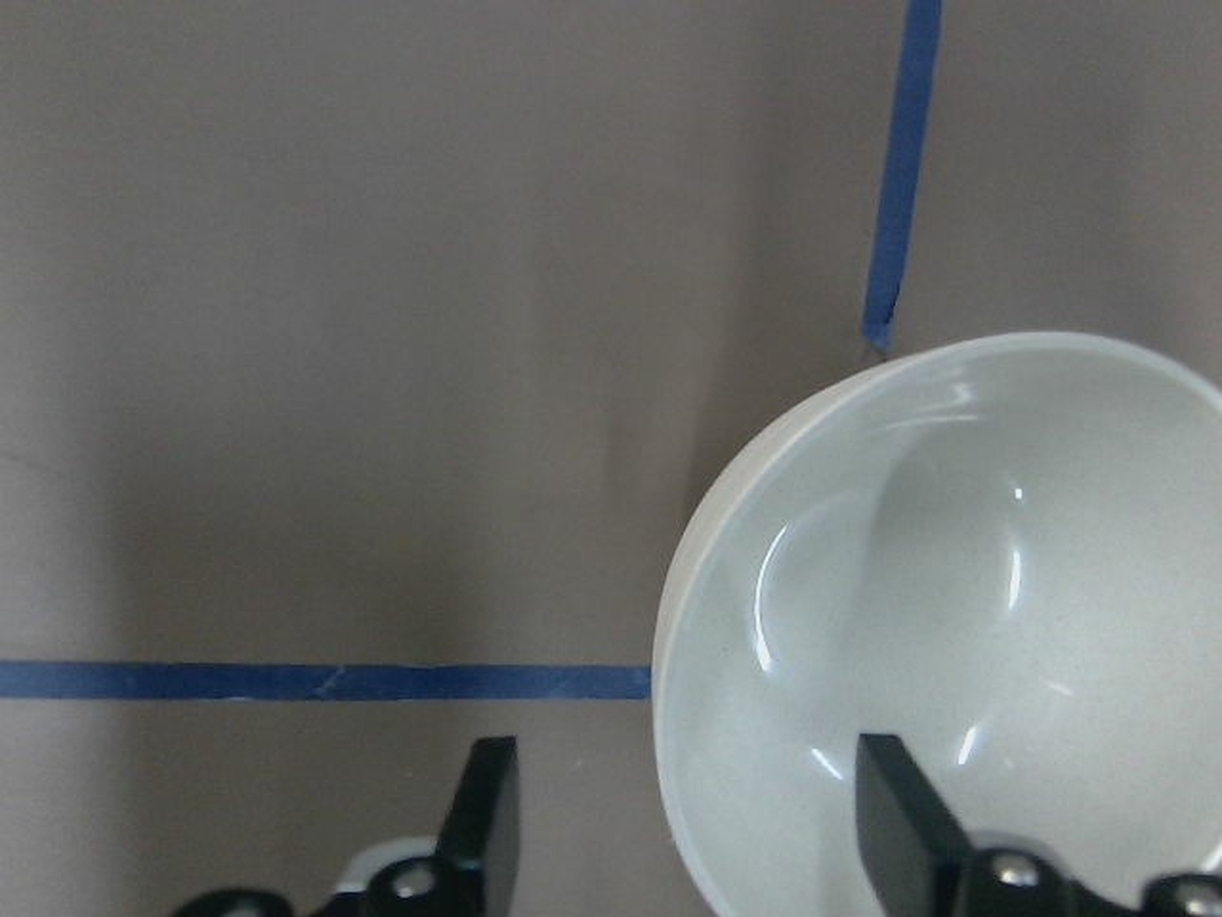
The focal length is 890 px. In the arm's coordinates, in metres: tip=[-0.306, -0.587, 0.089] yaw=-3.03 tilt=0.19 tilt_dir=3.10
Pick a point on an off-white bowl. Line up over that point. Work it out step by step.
Off-white bowl: at (961, 554)
Spot straight below the gripper: (653, 718)
Gap right in the image ≈ 0.103 m
Gap up in the image ≈ 0.016 m
Image right, in the arm's axes = (cos(yaw), sin(yaw)) = (cos(-3.03), sin(-3.03)) = (-0.994, -0.111)
Image up, in the arm's axes = (-sin(yaw), cos(yaw)) = (0.111, -0.994)
Move = gap right × image right + gap up × image up = 0.103 × (-0.994, -0.111) + 0.016 × (0.111, -0.994) = (-0.101, -0.027) m
Target = tip + move = (-0.306, -0.587) + (-0.101, -0.027) = (-0.407, -0.614) m
Distance to move = √((-0.101)² + (-0.027)²) = 0.105 m
Already lined up (within 0.02 m)? 0.105 ≥ 0.02, so no
